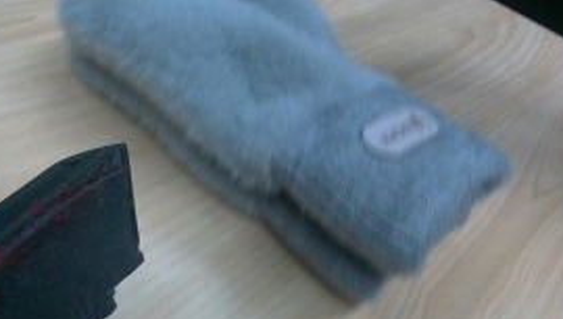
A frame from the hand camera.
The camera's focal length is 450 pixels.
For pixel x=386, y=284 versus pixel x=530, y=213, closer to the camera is pixel x=386, y=284.
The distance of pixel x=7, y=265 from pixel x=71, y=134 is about 18.0 cm.
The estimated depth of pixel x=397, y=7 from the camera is 39.7 cm.
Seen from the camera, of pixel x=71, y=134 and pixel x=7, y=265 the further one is pixel x=71, y=134.
